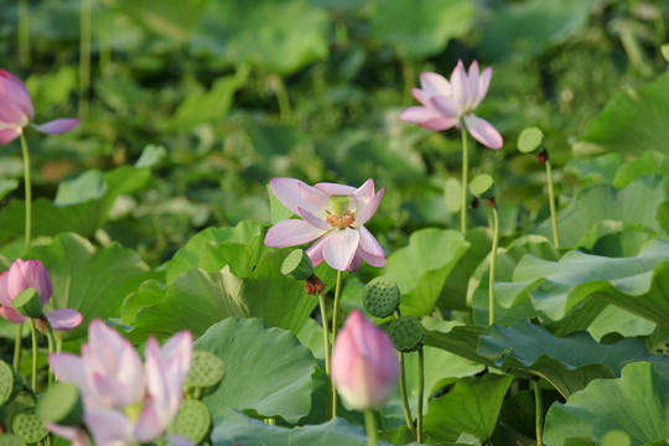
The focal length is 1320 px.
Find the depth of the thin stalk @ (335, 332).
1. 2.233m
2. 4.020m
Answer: 1
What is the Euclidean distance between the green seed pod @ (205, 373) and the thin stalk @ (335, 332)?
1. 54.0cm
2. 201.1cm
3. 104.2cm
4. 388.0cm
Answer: 1
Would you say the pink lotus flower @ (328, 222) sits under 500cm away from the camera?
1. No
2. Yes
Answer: 2
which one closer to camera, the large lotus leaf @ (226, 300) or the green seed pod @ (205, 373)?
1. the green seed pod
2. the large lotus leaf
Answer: 1
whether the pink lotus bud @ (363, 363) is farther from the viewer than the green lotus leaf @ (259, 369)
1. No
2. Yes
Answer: 1
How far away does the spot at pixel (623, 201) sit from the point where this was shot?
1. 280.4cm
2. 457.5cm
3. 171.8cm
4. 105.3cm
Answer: 1
